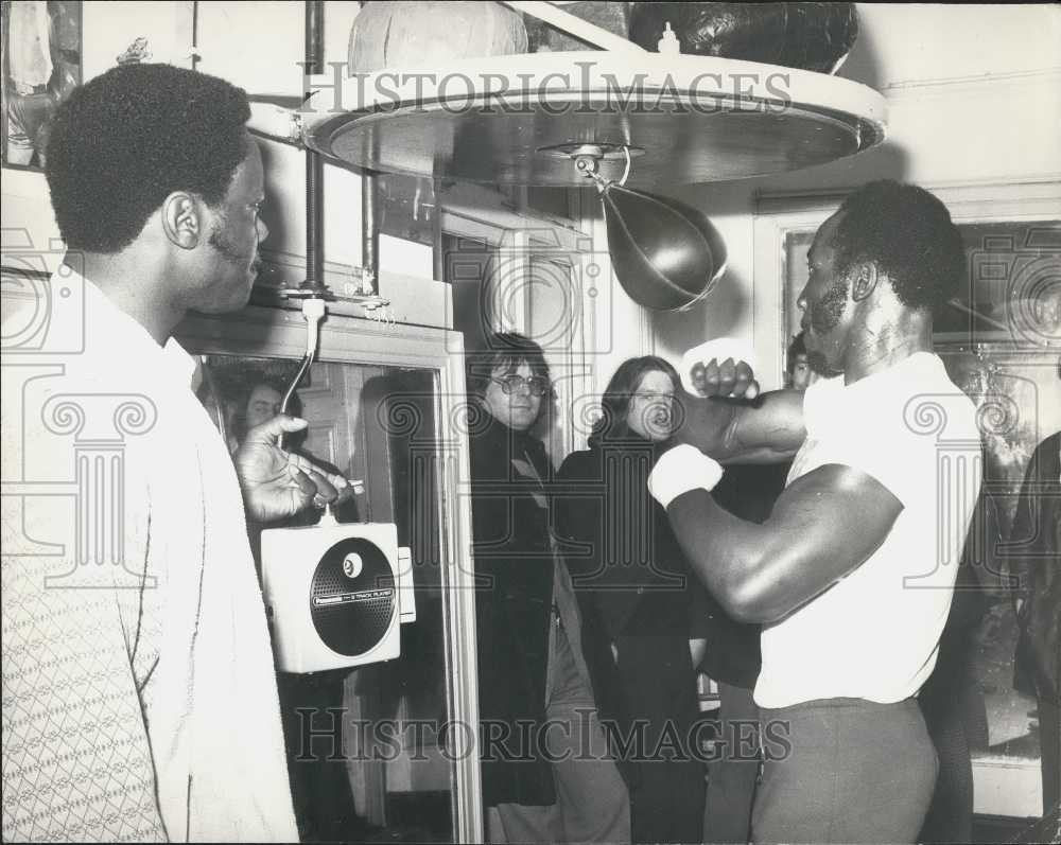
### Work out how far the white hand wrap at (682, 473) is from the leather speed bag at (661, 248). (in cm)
~38.8 cm

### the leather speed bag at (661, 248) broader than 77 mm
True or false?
True

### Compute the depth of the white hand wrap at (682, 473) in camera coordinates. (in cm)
~245.5 cm

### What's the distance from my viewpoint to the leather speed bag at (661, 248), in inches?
~91.4 in

